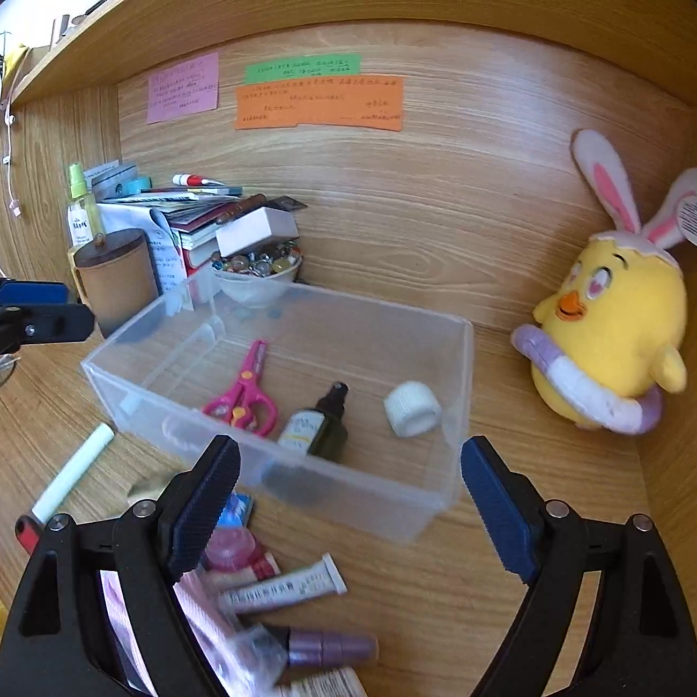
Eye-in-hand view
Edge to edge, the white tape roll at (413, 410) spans 4 cm.
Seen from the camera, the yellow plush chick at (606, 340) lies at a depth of 19 cm.
